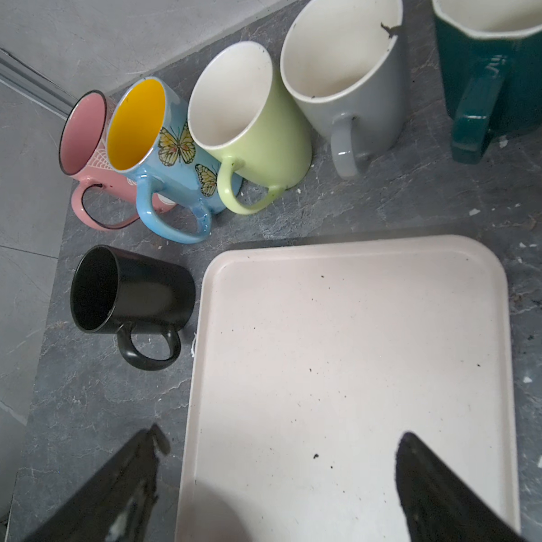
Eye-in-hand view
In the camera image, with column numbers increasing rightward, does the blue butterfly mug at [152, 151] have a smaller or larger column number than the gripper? smaller
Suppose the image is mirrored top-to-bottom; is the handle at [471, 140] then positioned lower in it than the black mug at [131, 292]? yes
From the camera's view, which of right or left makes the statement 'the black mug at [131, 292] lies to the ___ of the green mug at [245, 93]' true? left
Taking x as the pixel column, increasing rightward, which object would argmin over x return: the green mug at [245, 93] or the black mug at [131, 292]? the black mug
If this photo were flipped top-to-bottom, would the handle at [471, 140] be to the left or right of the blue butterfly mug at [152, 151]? right
